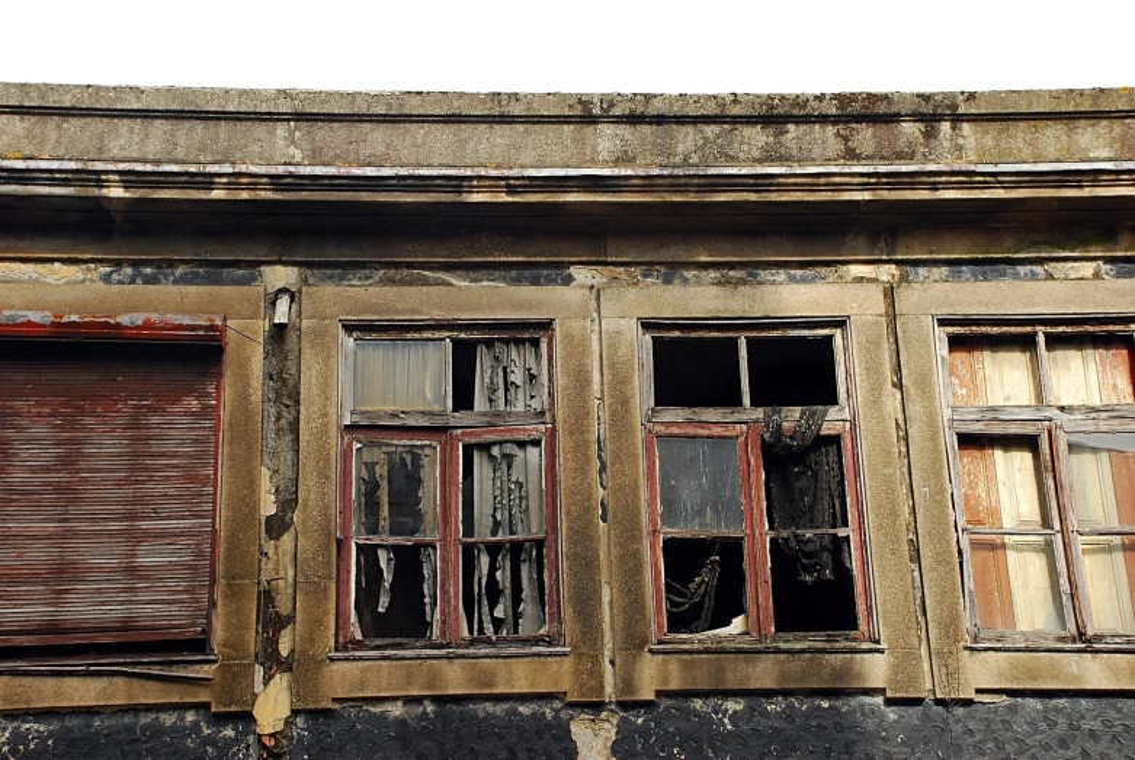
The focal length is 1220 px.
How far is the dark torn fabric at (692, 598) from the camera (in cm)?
614.1
